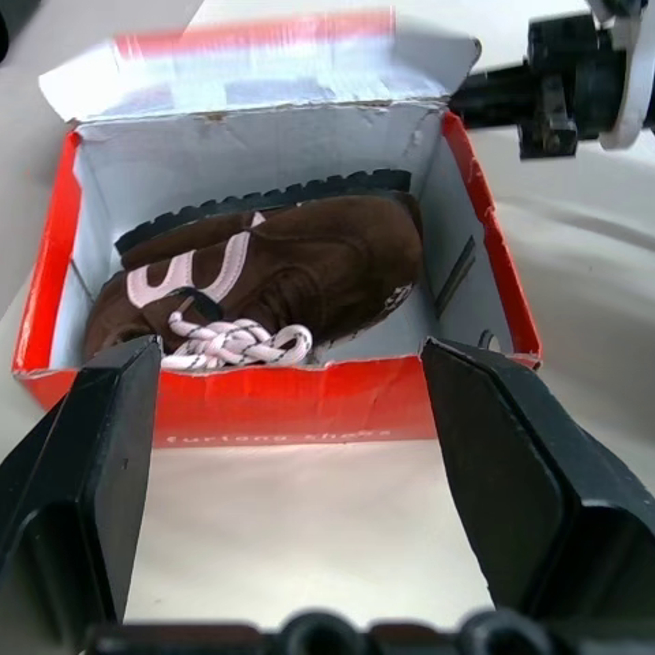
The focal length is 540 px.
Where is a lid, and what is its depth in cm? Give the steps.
Position in the image: (374, 57)
Edges: (41, 77), (479, 52)
Size in the image = sqrt((479 - 41)^2 + (77 - 52)^2) = 439 px
True size: about 19.2 cm
Distance from the camera = focal length * true size / size in the image = 540 * 19.2 / 439 = 23.6 cm
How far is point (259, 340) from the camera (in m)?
0.205
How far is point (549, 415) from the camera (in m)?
0.069
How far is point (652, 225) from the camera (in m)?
0.311
